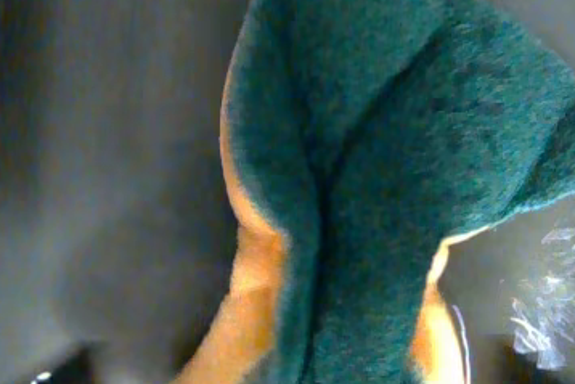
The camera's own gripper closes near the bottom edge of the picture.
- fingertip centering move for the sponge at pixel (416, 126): 2.2 cm to the right, then 4.1 cm up.
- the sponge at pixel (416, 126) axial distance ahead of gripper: 1.7 cm.
